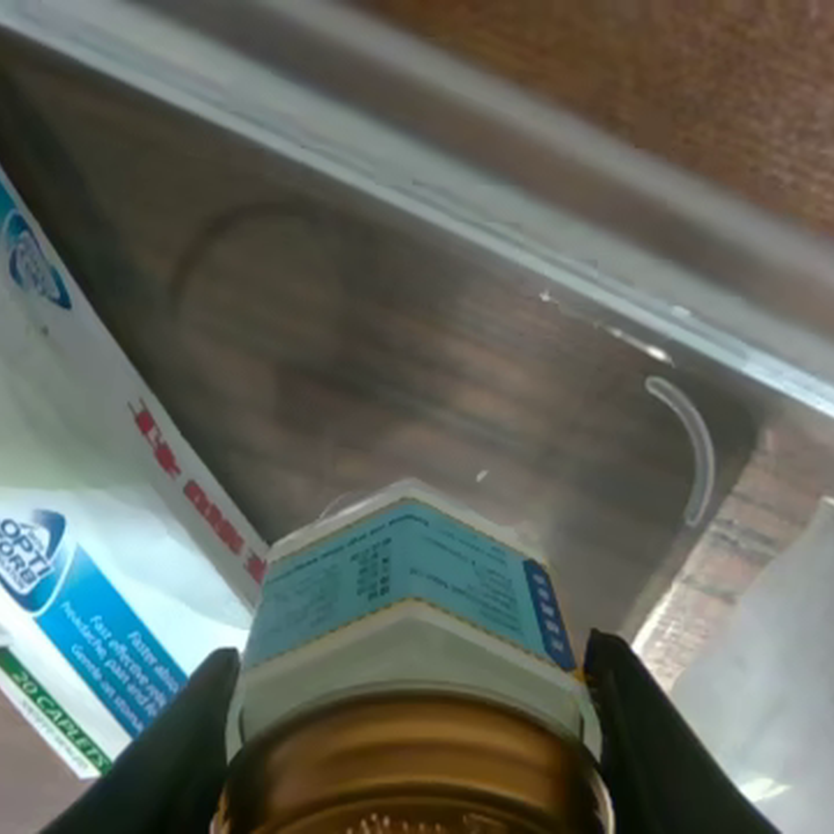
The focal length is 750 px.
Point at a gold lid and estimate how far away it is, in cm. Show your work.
Pixel: (429, 763)
Opposite edges: (232, 763), (591, 763)
Apparent span = 591 - 232 = 359 px
Physical span ≈ 3.5 cm
Depth = focal length * physical span / apparent span = 750 * 3.5 / 359 = 7.3 cm
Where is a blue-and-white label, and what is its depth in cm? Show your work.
Pixel: (408, 554)
Opposite edges: (266, 582), (551, 586)
Apparent span = sqrt((551 - 266)^2 + (586 - 582)^2) = 285 px
Physical span ≈ 3.6 cm
Depth = focal length * physical span / apparent span = 750 * 3.6 / 285 = 9.5 cm
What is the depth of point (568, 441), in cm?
14.5
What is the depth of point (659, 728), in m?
0.070
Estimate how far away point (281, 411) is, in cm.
14.5
